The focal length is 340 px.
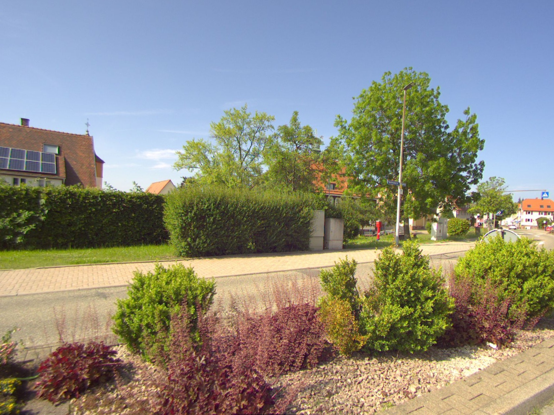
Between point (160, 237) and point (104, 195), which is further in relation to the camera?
point (160, 237)

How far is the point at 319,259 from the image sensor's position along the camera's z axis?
10874 mm

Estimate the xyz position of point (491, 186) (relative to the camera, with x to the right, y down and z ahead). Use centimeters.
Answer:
(2608, -239, 4191)

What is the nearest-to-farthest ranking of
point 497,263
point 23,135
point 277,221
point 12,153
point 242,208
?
point 497,263
point 242,208
point 277,221
point 12,153
point 23,135

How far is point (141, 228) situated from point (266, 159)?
18.9 feet

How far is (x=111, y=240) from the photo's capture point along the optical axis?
13.2m

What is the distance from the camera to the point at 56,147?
1165 inches

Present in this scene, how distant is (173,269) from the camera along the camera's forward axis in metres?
8.60

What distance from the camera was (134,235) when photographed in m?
13.7

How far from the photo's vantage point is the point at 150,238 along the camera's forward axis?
555 inches

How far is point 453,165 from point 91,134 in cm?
3140

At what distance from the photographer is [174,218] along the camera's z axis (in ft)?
33.3

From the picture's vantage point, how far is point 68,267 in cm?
817

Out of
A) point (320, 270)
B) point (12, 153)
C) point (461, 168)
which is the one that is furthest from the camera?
point (12, 153)

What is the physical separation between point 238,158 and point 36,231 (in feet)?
89.1

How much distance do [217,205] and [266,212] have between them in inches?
69.3

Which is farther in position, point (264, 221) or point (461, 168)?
point (461, 168)

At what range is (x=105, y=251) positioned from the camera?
10649 millimetres

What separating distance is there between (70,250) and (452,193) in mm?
22909

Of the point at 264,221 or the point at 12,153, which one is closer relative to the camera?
the point at 264,221

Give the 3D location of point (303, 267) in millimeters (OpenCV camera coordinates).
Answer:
(750, 1658, 9863)

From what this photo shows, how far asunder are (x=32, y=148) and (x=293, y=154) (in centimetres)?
2509

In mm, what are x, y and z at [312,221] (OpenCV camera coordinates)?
(1351, 506, 13037)
